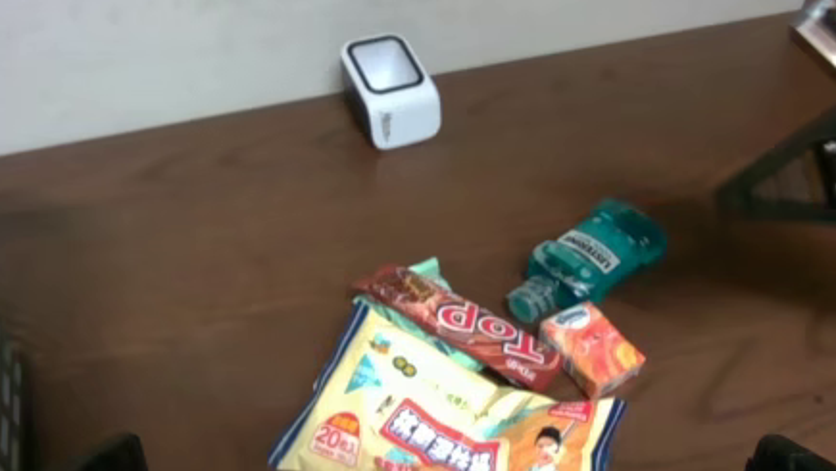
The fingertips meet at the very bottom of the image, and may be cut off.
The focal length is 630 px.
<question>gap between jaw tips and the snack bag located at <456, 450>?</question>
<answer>35.1 centimeters</answer>
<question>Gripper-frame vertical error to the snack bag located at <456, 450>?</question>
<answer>down 24.2 centimeters</answer>
